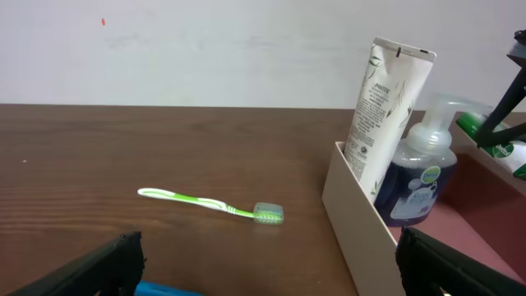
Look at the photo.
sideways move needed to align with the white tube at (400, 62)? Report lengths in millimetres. Right 121 millimetres.
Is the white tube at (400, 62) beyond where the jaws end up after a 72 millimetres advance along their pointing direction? Yes.
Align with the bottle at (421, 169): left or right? Right.
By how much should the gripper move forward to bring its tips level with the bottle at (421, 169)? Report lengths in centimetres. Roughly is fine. 18 centimetres.
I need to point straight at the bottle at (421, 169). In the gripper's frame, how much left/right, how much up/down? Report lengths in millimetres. Right 169 millimetres and down 74 millimetres.
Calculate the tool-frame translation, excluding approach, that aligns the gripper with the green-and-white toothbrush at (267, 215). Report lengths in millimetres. Right 4 millimetres and down 139 millimetres.
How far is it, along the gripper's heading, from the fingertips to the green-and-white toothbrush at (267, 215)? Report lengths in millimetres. 181 millimetres.
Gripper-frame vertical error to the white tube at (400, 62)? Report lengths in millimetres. Up 37 millimetres.
